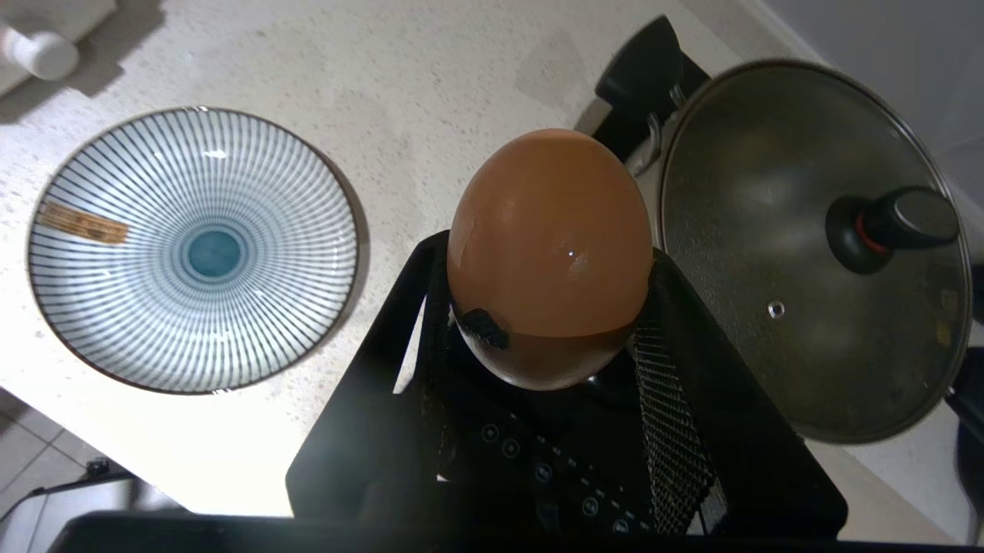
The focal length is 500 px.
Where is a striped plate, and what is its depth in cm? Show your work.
Position in the image: (192, 249)
Edges: (176, 109), (209, 391)
Size in the image = sqrt((209 - 176)^2 + (391 - 109)^2) = 284 px
Actual size: about 17.1 cm
Distance = focal length * actual size / size in the image = 500 * 17.1 / 284 = 30.1 cm
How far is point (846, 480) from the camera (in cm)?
39.4
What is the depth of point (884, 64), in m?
0.456
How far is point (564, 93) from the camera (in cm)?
39.9
